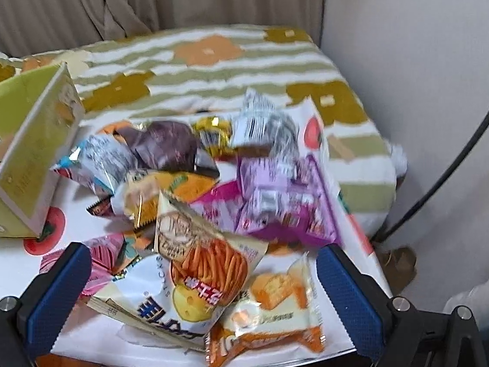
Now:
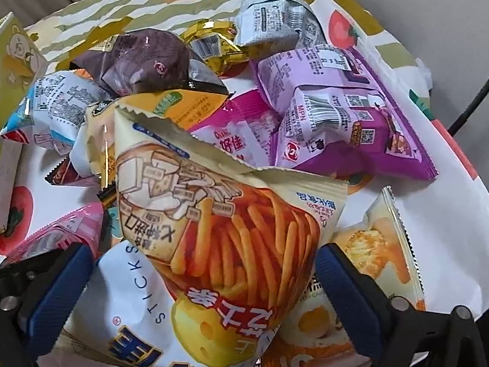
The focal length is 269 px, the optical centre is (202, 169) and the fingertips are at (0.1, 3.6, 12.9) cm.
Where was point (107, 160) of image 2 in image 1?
[140, 211]
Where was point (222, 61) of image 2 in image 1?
[219, 150]
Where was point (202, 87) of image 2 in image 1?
[202, 171]
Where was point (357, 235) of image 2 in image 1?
[276, 276]
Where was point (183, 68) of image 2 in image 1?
[192, 156]
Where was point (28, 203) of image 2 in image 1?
[60, 221]
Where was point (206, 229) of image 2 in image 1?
[197, 252]
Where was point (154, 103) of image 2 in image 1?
[170, 180]
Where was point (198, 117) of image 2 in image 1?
[195, 194]
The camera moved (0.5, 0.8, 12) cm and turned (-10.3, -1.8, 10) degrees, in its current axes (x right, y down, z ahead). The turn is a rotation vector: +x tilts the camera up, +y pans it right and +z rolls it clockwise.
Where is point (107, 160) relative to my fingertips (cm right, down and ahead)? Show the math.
Match in image 1: (140, 211)
Lens distortion: small
Without the rotation = (140, 211) rotated by (10.3, 1.8, -10) degrees = (154, 172)
Shift in x = 154 - 107 = 47 px
Pixels from centre = 154 - 202 = -48 px
Depth = (focal length × move right - pixels from centre × move ahead) / shift = (269 × 0.5 - (-48) × 12) / 47 = (134.5 - (-576)) / 47 = 710.5 / 47 = 15.1 cm
Right of the camera ≈ -5.6 cm
Down from the camera ≈ -0.5 cm
From the fingertips = (right, down, depth) - fingertips = (-5.6, -0.5, 15.1) - (0.1, 3.6, 12.9) = (-5.7, -4.1, 2.2) cm
Would closing now pinch that exact spot? no
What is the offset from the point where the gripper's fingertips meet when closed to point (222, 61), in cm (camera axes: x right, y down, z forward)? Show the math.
Match in image 1: (219, 150)
Lens distortion: too large to triangulate
Estimated depth ≈ 25.5 cm
Right of the camera ≈ 2.0 cm
Down from the camera ≈ -10.9 cm
From the fingertips = (right, down, depth) - fingertips = (2.0, -10.9, 25.5) - (0.1, 3.6, 12.9) = (1.9, -14.5, 12.6) cm
Would closing now pinch that exact spot? no
